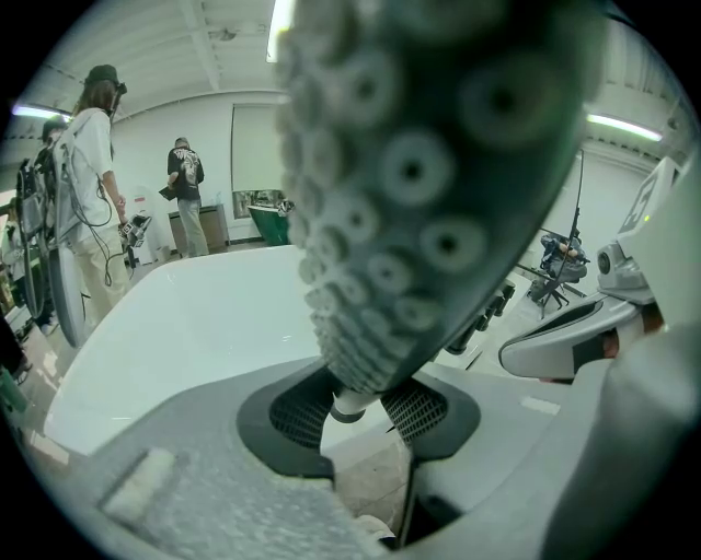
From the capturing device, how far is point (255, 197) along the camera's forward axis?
2548 millimetres

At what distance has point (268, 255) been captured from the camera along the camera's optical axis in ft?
2.097

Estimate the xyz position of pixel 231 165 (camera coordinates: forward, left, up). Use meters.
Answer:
(2.092, 2.066, 1.928)

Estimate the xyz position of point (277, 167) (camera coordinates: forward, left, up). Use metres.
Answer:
(2.475, 1.361, 1.996)

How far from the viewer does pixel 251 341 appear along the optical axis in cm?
63.5

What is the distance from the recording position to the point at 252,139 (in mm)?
2051

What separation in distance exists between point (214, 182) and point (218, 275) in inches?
111.18

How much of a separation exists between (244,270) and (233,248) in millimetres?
2410

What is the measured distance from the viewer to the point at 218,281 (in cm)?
53.8

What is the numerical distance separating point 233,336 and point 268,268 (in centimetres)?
34.2

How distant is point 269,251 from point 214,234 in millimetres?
2258

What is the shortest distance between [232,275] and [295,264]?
259 mm

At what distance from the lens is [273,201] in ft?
8.973

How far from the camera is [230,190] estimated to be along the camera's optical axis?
2.244 m

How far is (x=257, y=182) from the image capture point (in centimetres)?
243.7

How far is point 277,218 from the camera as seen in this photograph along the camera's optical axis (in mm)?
2144

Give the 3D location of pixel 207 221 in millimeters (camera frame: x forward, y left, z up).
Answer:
(1858, 2111, 838)
